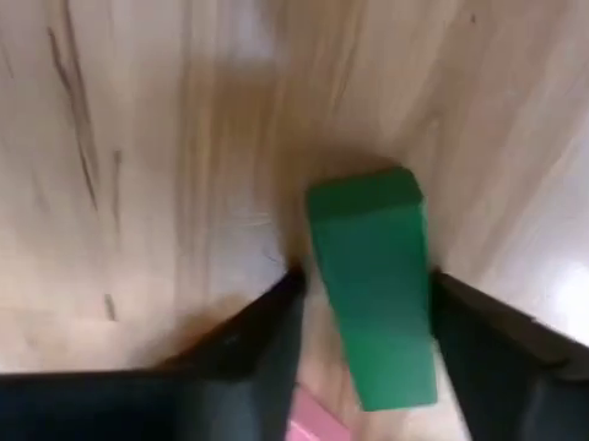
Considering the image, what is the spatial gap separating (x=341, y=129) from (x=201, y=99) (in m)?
0.027

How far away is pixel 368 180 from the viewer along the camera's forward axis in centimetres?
8.4

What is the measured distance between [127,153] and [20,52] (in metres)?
0.023

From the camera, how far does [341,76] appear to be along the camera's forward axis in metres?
0.073

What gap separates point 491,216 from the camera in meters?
0.090

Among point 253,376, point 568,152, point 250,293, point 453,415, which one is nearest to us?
point 253,376

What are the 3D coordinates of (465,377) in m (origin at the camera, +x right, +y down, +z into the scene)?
(0.036, 0.034, 0.081)

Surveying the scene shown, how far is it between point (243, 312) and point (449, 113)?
57 millimetres

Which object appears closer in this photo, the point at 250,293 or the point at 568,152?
the point at 568,152

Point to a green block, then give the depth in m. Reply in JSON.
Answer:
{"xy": [366, 282], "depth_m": 0.087}

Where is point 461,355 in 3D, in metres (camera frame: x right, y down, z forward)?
(0.036, 0.029, 0.082)

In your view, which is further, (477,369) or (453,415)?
(453,415)

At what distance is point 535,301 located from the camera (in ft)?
0.348

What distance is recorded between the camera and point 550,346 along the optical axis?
6.3 centimetres

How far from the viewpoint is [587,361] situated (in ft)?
0.189

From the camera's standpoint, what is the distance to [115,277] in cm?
10.5

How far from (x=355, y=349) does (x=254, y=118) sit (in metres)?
0.062

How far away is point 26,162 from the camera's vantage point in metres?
0.087
